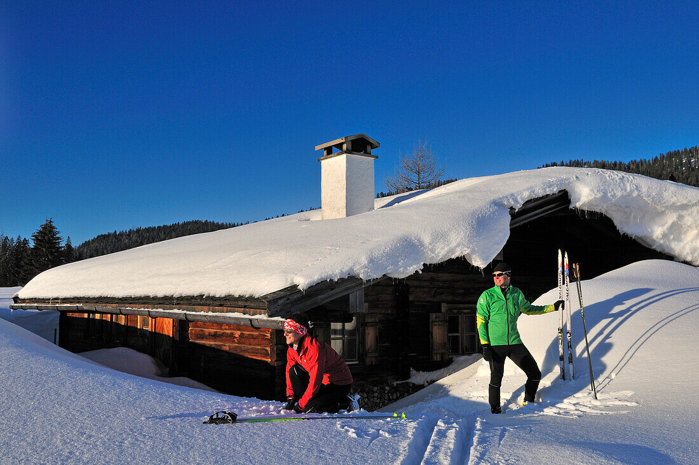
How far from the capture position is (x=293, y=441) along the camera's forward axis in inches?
137

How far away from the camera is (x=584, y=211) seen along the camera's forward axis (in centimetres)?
973

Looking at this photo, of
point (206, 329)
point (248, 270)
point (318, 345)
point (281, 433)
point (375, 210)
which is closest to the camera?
point (281, 433)

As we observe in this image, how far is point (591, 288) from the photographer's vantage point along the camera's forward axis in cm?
814

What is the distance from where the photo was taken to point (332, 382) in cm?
502

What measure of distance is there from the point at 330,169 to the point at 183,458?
30.3 ft

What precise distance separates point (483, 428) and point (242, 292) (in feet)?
12.0

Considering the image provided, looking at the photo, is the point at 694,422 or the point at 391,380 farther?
the point at 391,380

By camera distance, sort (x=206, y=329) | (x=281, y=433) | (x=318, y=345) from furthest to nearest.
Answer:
(x=206, y=329) > (x=318, y=345) > (x=281, y=433)

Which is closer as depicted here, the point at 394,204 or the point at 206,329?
the point at 206,329

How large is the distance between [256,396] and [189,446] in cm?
456

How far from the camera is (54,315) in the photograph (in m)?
18.7

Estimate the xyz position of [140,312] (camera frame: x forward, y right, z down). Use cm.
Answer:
(913, -402, 154)

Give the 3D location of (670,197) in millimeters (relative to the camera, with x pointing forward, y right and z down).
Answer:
(10070, 6817, -742)

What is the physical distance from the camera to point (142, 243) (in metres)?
75.6

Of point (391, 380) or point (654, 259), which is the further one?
point (654, 259)

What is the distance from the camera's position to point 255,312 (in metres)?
6.55

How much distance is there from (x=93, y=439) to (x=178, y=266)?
6691mm

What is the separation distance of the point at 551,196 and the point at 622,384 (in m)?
4.33

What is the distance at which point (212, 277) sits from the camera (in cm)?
779

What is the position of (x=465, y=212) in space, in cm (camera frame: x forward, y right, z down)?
(816, 200, -34)

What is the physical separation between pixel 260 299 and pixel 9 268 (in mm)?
60233

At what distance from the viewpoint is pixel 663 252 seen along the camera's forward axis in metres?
10.9
